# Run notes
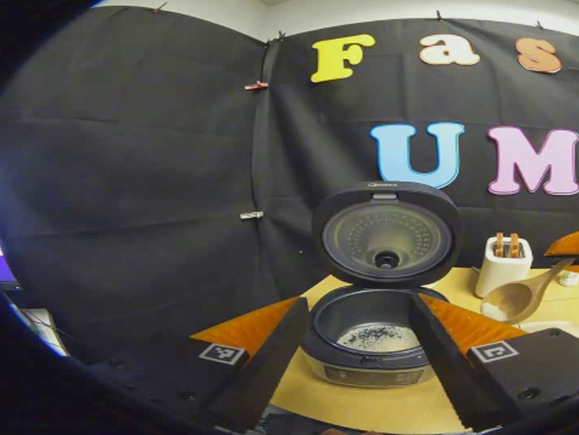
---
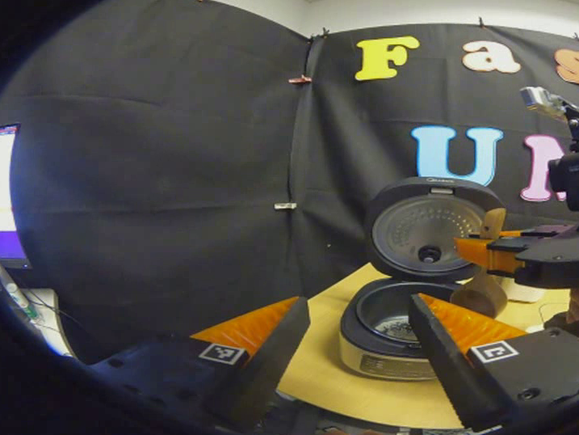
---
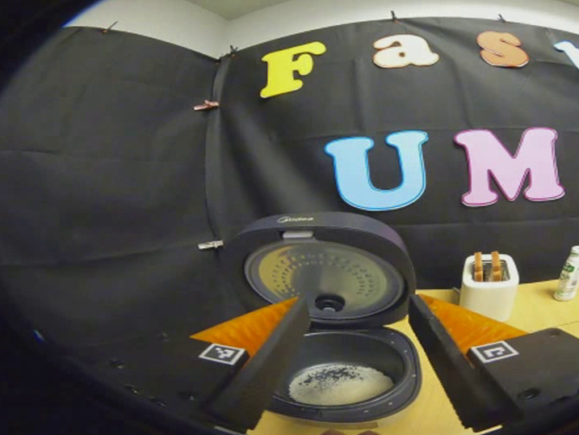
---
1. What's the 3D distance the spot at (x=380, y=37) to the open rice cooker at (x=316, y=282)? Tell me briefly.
Somewhere around 89.7 centimeters.
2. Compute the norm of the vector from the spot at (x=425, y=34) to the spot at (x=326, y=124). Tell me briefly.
52.1 centimeters
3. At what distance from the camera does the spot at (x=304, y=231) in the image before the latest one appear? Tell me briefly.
That's 117.5 centimeters.
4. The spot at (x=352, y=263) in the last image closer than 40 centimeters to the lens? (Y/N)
Y
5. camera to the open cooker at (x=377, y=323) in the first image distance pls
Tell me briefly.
About 45.5 centimeters.
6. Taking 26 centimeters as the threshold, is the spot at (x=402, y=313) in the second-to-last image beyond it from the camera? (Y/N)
Y
